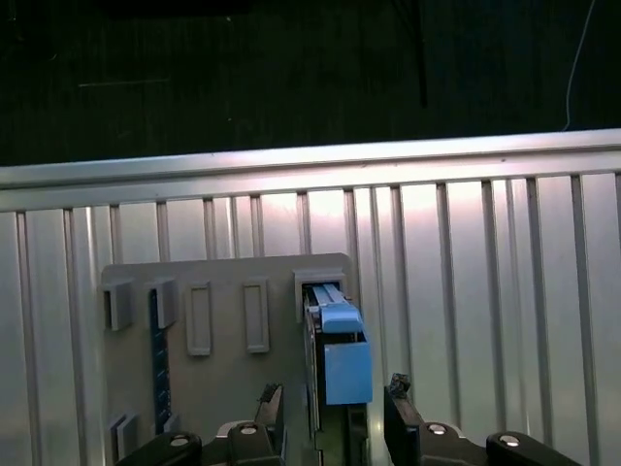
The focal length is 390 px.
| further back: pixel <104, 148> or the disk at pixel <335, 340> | pixel <104, 148> |
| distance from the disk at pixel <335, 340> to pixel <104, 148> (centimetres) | 118.1 |
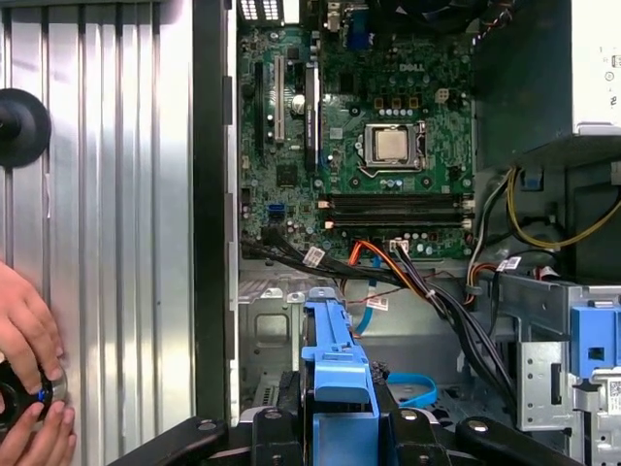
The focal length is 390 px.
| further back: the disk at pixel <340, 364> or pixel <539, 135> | pixel <539, 135> |
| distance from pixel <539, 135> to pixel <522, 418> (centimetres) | 21.2 |
